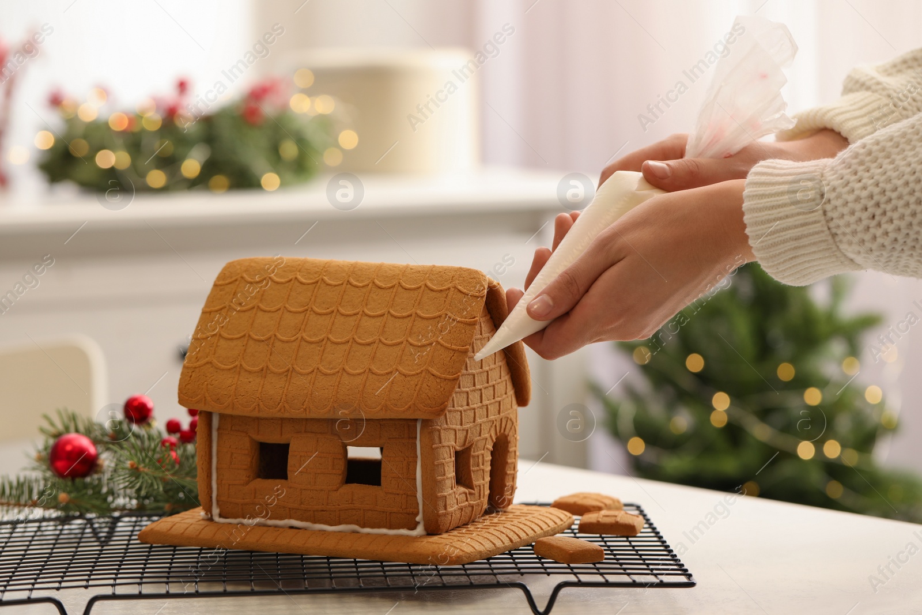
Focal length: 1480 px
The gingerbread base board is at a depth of 0.799 metres.
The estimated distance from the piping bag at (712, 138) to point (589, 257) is 0.122 metres.
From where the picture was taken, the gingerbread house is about 0.800 metres away.
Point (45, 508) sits 0.920 metres from the camera.
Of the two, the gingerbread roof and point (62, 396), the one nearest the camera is the gingerbread roof.
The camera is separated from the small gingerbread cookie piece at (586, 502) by 0.903 metres.
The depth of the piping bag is 0.861 metres.
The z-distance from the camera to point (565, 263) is 0.816 metres.
